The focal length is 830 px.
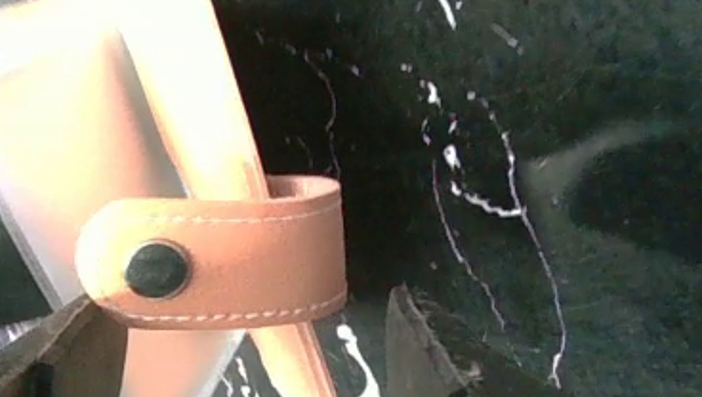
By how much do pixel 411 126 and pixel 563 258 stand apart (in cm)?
4.0

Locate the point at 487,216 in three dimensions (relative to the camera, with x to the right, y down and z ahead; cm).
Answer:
(2.7, 0.4, 16.9)

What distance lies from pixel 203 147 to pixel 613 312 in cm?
8.3

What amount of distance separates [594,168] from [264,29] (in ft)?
0.258

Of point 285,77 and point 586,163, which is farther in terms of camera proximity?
point 285,77

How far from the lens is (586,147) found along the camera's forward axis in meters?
0.148

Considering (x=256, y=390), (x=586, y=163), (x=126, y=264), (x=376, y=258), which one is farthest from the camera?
(x=256, y=390)

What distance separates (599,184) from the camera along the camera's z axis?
150 mm

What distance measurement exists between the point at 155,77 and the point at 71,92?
0.050ft

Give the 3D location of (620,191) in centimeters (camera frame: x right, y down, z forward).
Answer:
(4.7, -0.1, 14.8)

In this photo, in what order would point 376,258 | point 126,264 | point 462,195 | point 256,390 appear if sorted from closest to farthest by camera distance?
1. point 126,264
2. point 462,195
3. point 376,258
4. point 256,390

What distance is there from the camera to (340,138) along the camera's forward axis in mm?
185

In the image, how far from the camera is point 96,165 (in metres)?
0.146

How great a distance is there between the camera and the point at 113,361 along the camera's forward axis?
4.94 inches

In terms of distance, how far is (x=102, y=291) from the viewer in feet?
0.427

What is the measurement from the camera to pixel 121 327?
5.41 inches

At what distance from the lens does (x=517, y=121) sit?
0.507 feet

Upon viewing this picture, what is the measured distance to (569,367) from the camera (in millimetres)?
174

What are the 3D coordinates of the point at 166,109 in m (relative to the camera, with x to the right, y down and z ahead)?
(-0.033, -0.016, 0.146)

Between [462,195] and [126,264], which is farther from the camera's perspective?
[462,195]

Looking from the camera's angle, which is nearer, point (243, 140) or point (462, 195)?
point (243, 140)

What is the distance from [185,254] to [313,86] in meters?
0.066

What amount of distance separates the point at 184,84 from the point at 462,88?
5.3 centimetres
